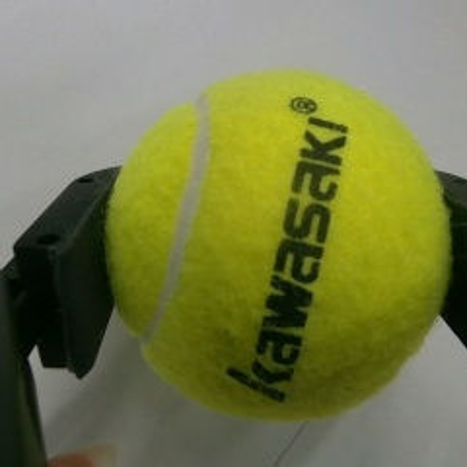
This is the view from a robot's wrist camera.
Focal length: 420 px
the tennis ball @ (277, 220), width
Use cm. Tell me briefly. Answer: A gripper closing on the tennis ball @ (277, 220) needs an opening of about 6.4 cm.
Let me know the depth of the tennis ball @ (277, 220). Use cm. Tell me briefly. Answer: The tennis ball @ (277, 220) is at a depth of 6.7 cm.
